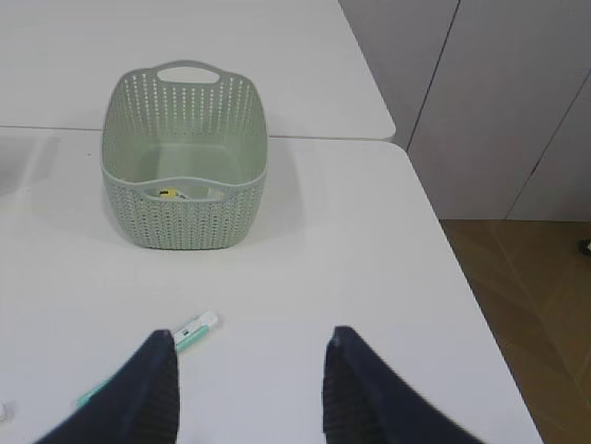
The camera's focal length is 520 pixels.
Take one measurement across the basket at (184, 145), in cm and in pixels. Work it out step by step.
Physical span ≈ 15.7 cm
Edges: (102, 154), (266, 154)
Apparent span = 266 − 102 = 164 px
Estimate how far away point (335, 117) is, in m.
0.709
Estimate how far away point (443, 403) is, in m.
0.410
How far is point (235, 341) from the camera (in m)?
0.436
